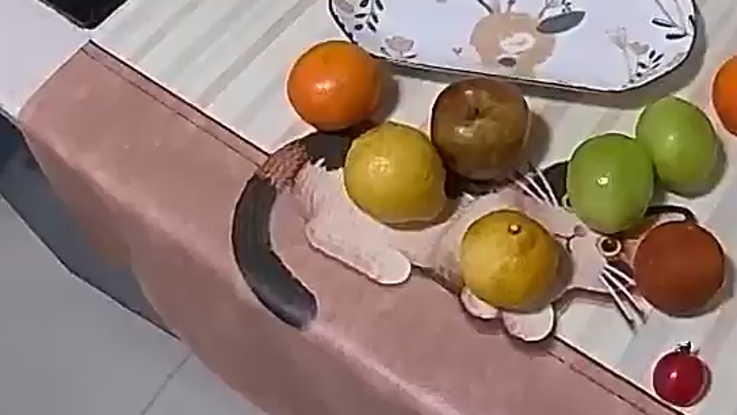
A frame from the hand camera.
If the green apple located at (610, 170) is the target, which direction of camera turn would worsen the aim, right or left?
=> left
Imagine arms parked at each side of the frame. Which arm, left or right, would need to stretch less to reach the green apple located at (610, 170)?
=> right
